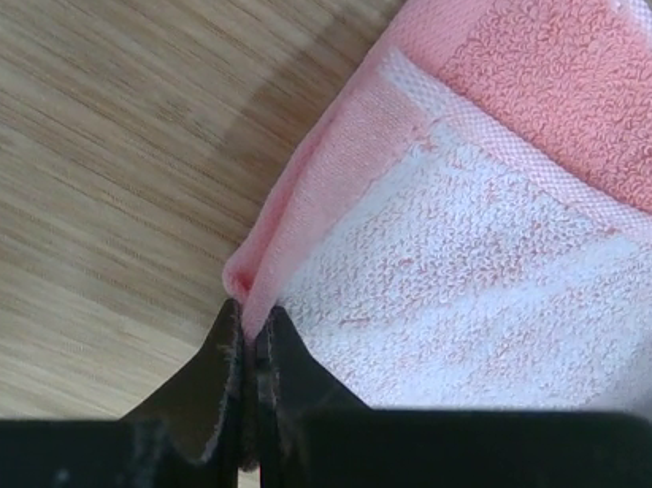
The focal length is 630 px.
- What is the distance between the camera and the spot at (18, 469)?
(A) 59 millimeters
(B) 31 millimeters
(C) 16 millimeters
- (B)
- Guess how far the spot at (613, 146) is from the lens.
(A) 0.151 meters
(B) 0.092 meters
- (A)
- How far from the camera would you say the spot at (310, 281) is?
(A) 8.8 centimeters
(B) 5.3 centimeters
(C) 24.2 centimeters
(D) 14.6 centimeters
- (D)
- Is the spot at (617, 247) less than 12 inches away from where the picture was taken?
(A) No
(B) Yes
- (B)
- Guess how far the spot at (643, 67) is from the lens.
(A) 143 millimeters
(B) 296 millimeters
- (A)
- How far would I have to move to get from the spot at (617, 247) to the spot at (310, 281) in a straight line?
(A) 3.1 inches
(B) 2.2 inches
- (A)
